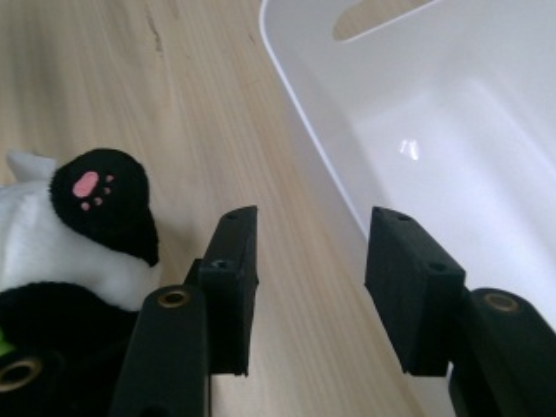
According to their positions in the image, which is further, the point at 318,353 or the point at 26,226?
the point at 318,353

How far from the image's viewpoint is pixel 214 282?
0.073 meters

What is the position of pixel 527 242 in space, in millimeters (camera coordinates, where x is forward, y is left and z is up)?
(258, -171, -23)

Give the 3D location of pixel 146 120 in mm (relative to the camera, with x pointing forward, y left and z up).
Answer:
(322, 112, 75)

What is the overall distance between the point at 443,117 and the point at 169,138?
22.0cm

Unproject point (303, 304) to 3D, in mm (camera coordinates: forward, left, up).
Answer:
(263, -17, -67)

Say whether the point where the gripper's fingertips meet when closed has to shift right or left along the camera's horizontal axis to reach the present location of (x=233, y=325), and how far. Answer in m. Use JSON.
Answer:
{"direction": "left", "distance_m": 0.017}

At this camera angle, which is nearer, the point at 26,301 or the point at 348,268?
the point at 26,301

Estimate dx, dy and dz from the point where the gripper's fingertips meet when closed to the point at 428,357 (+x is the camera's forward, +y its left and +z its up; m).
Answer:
(-0.038, -0.022, -0.023)

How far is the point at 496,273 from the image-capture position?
253 mm

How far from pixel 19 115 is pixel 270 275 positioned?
0.893 ft

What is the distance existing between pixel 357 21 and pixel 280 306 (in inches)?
9.80

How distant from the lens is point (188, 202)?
29.5 centimetres

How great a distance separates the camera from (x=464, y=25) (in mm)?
254

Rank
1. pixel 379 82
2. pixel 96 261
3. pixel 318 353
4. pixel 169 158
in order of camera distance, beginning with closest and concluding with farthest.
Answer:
pixel 96 261, pixel 318 353, pixel 379 82, pixel 169 158

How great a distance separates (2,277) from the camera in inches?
7.11

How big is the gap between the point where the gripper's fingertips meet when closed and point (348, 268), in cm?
16.3

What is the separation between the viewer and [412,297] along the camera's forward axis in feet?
0.248

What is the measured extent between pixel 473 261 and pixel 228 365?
0.754 feet

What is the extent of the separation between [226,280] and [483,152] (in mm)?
269

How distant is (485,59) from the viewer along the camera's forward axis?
0.899 feet

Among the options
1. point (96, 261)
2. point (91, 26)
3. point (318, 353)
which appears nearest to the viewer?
point (96, 261)

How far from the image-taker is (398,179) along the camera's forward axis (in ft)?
0.916

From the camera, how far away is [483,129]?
0.285 m

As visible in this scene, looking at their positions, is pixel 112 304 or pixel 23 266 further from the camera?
pixel 112 304

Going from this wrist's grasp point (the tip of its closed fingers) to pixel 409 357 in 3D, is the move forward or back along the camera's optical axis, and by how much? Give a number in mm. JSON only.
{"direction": "back", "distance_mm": 36}

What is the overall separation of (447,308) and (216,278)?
0.044 m
